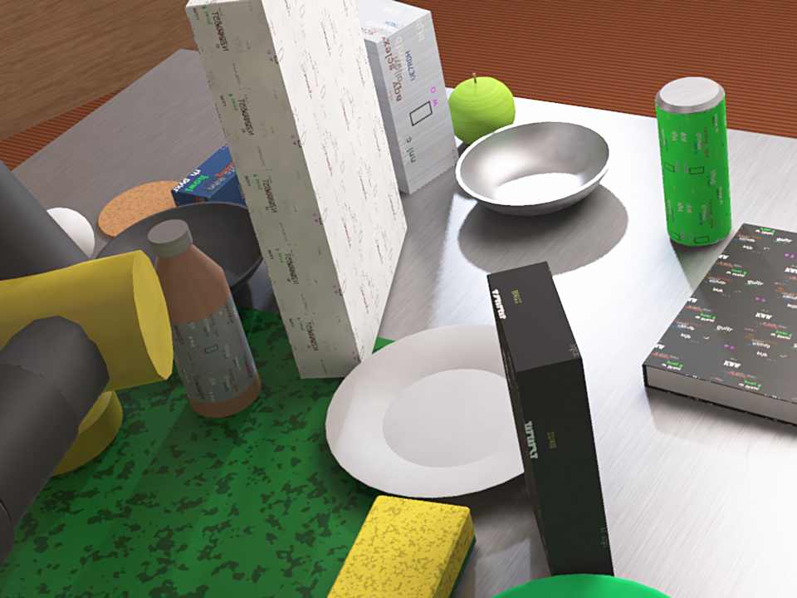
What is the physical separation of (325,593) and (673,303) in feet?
1.209

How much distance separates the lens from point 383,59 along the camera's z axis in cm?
116.6

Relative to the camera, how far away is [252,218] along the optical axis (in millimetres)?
965

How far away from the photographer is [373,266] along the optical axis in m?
1.082

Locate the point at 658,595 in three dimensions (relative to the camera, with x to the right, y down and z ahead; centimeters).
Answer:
(15.5, 17.7, 79.3)

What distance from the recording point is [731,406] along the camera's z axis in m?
0.940

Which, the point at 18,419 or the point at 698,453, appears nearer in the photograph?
the point at 18,419

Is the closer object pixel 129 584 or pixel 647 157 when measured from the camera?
pixel 129 584

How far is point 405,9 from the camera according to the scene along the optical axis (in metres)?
1.197

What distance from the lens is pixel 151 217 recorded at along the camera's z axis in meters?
1.235

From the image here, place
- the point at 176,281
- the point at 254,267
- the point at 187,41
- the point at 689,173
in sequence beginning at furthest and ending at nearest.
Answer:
the point at 187,41 → the point at 254,267 → the point at 689,173 → the point at 176,281

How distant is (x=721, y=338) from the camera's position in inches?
38.10

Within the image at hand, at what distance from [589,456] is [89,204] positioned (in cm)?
74.6

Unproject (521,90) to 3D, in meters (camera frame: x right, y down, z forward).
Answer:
(0.297, -0.503, 3.203)

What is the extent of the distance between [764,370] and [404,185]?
1.413 feet

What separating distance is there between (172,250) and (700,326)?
1.284 feet

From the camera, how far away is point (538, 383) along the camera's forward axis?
73.3 centimetres
